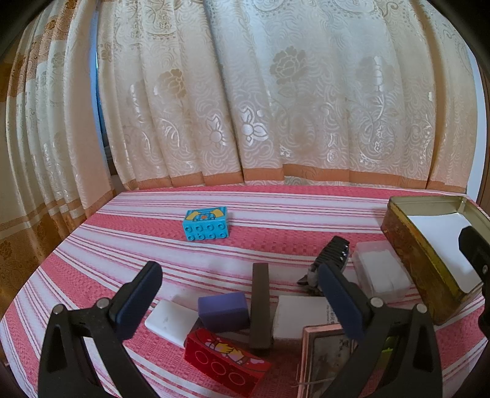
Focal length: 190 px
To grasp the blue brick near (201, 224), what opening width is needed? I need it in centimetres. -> About 6 cm
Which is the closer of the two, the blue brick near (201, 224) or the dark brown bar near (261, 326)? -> The dark brown bar
